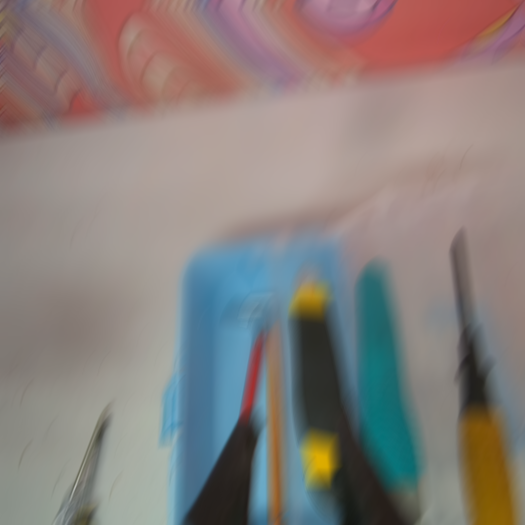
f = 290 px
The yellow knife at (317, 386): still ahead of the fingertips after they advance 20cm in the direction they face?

Nope.

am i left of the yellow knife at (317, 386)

Yep.

